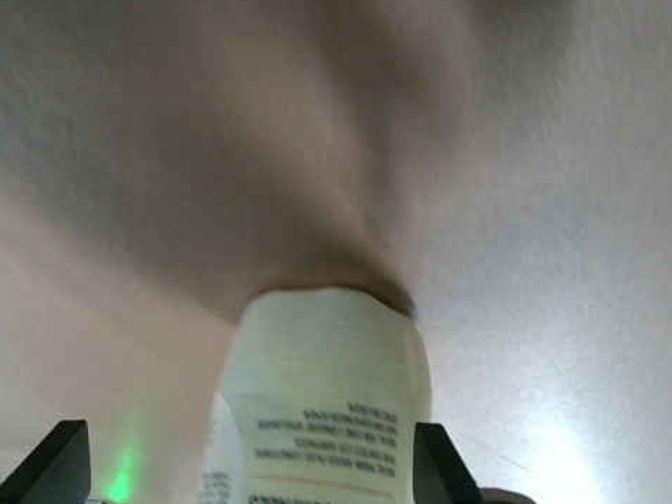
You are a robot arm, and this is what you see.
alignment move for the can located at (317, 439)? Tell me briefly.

1.9 cm right and 1.0 cm up, then it's aligned.

